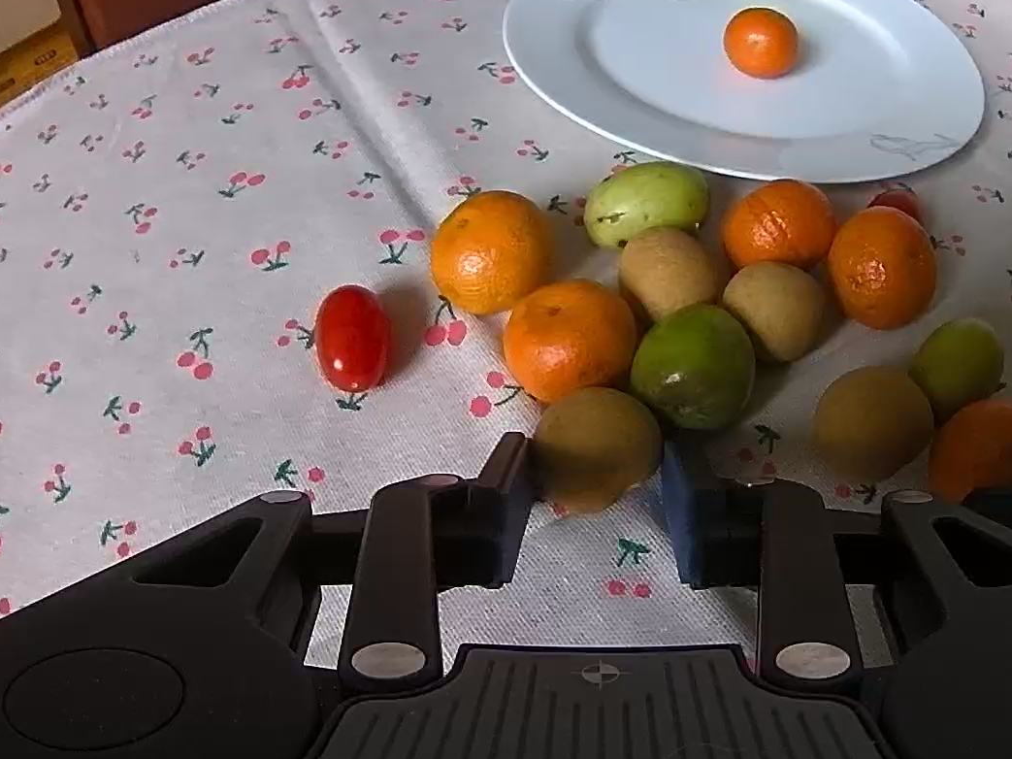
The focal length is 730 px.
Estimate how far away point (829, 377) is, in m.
0.19
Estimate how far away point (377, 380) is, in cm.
18.2
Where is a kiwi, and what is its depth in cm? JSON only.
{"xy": [595, 445], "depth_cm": 15.1}
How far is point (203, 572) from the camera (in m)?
0.07
